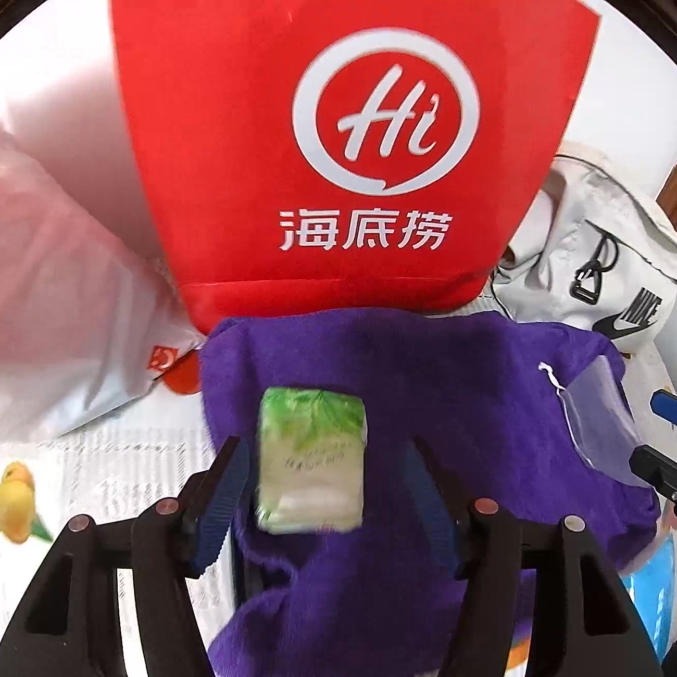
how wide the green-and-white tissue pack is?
Approximately 5.4 cm.
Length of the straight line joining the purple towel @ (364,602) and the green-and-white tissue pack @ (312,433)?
Approximately 10.3 cm.
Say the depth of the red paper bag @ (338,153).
Approximately 11.9 cm.
